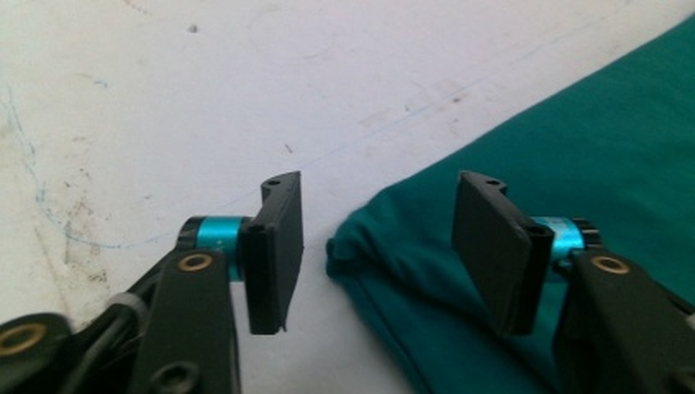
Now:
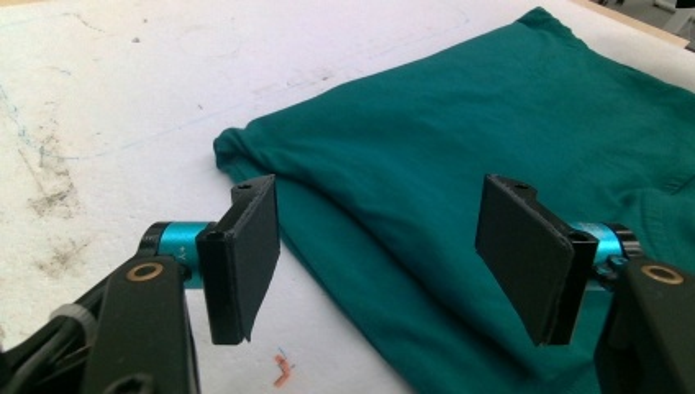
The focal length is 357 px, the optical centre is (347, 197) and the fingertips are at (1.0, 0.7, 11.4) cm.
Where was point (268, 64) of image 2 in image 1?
[374, 74]
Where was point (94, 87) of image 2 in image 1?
[139, 111]
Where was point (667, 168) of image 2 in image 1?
out of view
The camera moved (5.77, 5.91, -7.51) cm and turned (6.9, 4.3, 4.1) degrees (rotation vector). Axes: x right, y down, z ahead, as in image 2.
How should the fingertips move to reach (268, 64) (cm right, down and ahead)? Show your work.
In image 1: (374, 74)
Lens distortion: small
Corrected for the turn = (374, 74) rotated by (-6.9, -4.3, -4.1) degrees = (340, 120)
Parallax in x = 340 - 268 = 72 px
Pixels from centre = 340 - 347 = -7 px
Depth = (focal length · move right - pixels from centre · move ahead) / parallax = (357 · 5.77 - (-7) · (-7.51)) / 72 = (2059.89 - 52.57) / 72 = 2007.32 / 72 = 27.9 cm
Right of the camera = (x - centre x) · depth / focal length = (268 - 347) · 27.9 / 357 = -6.2 cm
Down from the camera = (y - centre y) · depth / focal length = (64 - 197) · 27.9 / 357 = -10.4 cm
Offset = (right, down, depth) - fingertips = (-6.2, -10.4, 27.9) - (1.0, 0.7, 11.4) = (-7.2, -11.1, 16.5) cm
Between the fingers? no
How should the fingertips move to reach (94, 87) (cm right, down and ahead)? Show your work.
In image 1: (139, 111)
Lens distortion: small
Corrected for the turn = (139, 111) rotated by (-6.9, -4.3, -4.1) degrees = (102, 169)
Parallax in y = 169 - 87 = 82 px
Pixels from centre = 169 - 197 = -28 px
Depth = (focal length · move down - pixels from centre · move ahead) / parallax = (357 · 5.91 - (-28) · (-7.51)) / 82 = (2109.87 - 210.28) / 82 = 1899.59 / 82 = 23.2 cm
Right of the camera ≈ -16.7 cm
Down from the camera ≈ -7.2 cm
Offset = (right, down, depth) - fingertips = (-16.7, -7.2, 23.2) - (1.0, 0.7, 11.4) = (-17.7, -7.9, 11.8) cm
Between the fingers? no
